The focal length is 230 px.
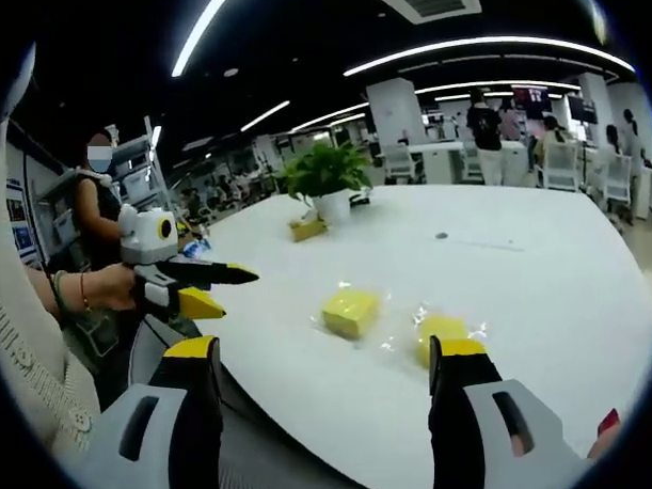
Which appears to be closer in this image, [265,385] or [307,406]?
[307,406]

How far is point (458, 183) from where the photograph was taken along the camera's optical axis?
2761mm

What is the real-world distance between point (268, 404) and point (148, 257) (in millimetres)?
266

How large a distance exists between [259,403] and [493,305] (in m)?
0.426

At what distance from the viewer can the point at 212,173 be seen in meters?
4.986

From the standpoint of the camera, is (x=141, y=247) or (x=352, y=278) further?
(x=352, y=278)

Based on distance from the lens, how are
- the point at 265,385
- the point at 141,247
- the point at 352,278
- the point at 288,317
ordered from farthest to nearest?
the point at 352,278, the point at 288,317, the point at 265,385, the point at 141,247

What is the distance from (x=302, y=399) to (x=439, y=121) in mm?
6104

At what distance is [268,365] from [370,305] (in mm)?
209

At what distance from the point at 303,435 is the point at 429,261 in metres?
0.452

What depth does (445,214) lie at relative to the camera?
720mm

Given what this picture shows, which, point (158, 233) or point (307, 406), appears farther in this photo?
point (307, 406)

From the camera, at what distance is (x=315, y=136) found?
5.231 meters

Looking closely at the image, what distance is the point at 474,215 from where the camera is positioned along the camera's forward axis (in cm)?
65.1

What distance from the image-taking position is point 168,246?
240mm

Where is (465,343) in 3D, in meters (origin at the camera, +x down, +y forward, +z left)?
(0.042, 0.077, -0.060)

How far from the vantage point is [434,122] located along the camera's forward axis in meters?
4.575

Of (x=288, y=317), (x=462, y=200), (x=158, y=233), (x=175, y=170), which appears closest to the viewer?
(x=158, y=233)

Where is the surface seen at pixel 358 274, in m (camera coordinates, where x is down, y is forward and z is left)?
(0.074, 0.542, -0.078)

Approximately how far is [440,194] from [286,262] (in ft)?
2.407

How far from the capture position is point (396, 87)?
4.283 m

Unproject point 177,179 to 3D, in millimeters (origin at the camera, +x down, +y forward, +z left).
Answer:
(-1595, 4578, 3688)

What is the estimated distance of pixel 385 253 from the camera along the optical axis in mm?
596
